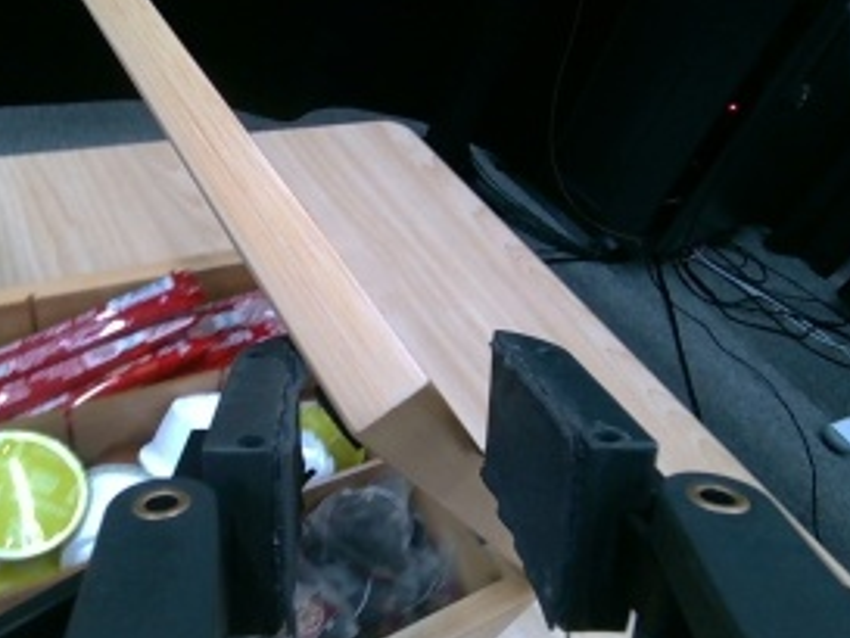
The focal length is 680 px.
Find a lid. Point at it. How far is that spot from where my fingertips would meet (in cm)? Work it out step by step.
Where the fingertips would meet: pixel (391, 378), depth ~ 11.2 cm
Lid: pixel (10, 487), depth ~ 25.8 cm
Ahead = object depth - fingertip depth = 25.8 - 11.2 = 14.6 cm
Right of the fingertips ~ -13.4 cm
Down from the fingertips ~ 5.0 cm
Distance = sqrt(ahead**2 + right**2 + down**2) = sqrt(14.6**2 + (-13.4)**2 + 5.0**2) = 20.4 cm
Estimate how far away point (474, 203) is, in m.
0.60
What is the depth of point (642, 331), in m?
1.58
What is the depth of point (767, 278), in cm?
186.2
